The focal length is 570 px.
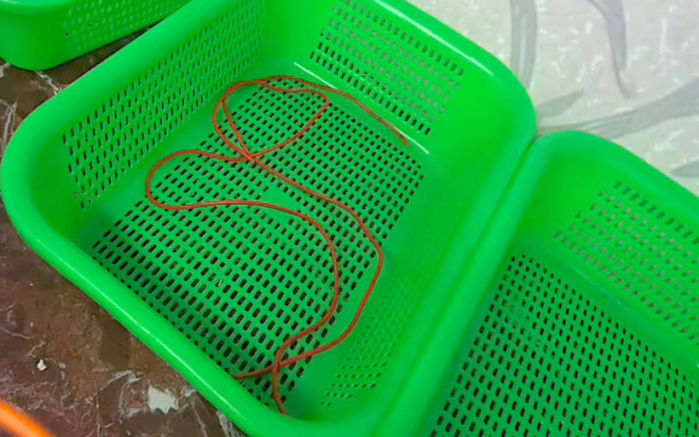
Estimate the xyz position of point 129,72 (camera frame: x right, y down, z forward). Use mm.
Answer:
(-151, -93, 367)

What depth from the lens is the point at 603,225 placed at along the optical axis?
1.696 ft

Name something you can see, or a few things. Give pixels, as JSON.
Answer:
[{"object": "red cable", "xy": [267, 203]}]

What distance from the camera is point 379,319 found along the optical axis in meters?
0.406

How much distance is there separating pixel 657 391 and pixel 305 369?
28.2 centimetres

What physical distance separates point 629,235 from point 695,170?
7.5 centimetres

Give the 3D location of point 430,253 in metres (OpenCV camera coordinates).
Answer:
(0.050, 0.021, 0.421)

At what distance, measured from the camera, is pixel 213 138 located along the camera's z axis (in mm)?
480

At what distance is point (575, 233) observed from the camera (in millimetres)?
527

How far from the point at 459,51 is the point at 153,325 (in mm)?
356

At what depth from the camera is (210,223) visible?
1.428 feet

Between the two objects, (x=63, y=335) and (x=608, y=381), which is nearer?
(x=63, y=335)

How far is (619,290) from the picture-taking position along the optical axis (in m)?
0.535

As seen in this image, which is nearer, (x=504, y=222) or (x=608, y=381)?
(x=504, y=222)

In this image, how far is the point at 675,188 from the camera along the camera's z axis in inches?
19.45

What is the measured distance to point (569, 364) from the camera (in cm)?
48.5

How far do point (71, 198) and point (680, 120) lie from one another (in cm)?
47.3

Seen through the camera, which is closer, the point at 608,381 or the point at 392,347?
the point at 392,347
